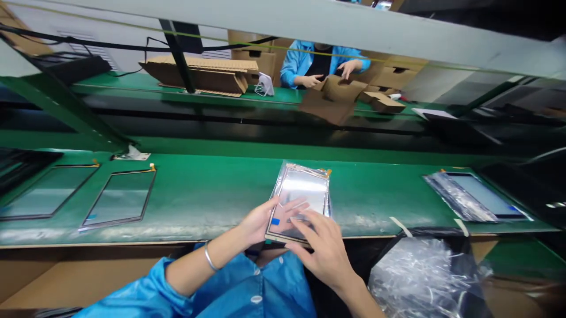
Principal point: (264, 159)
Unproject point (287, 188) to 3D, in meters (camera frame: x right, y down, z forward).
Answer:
(0.050, 0.083, 0.307)

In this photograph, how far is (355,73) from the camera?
43.54 inches

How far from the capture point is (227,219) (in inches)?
14.51

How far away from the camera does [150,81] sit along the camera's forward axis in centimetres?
89.3

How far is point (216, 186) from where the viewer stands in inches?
17.06

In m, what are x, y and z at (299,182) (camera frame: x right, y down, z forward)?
(0.079, 0.068, 0.325)

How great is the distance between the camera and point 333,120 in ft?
2.717

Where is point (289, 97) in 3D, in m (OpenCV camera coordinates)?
(0.199, -0.677, 1.153)

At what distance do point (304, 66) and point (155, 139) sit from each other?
1.319 m

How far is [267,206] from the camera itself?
26.4 centimetres

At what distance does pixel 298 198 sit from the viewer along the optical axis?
0.306 meters

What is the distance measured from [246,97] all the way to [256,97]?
7.4cm

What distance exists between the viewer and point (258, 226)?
24.9 cm

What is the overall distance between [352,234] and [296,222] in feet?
0.877

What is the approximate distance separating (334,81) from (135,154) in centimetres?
120.7

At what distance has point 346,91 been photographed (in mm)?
889
